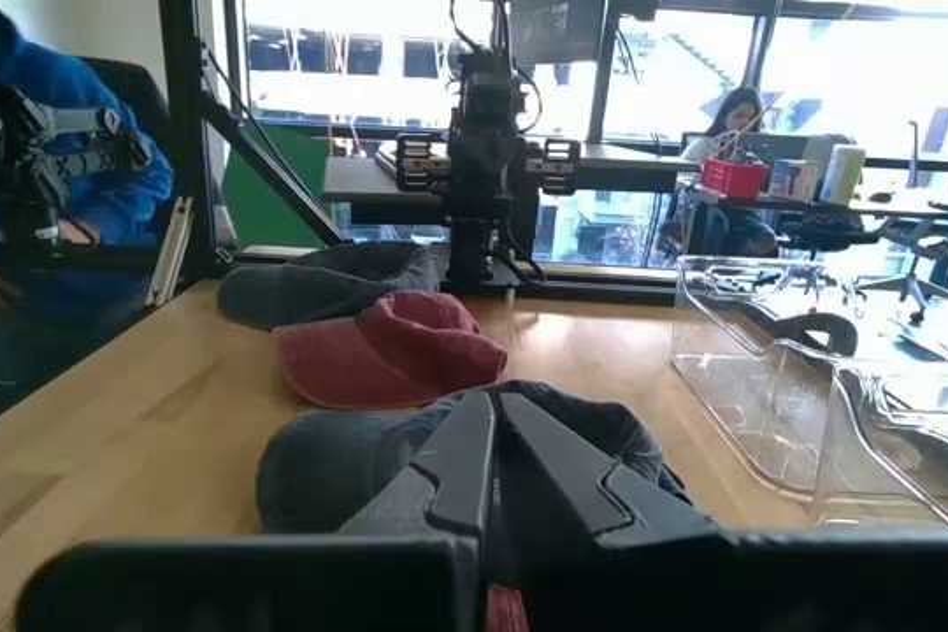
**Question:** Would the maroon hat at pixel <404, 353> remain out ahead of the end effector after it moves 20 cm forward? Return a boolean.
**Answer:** True

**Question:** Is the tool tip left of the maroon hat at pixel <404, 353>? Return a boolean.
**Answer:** False

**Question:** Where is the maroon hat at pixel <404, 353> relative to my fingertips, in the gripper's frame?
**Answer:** 4.7 cm left, 14.1 cm down, 34.5 cm forward

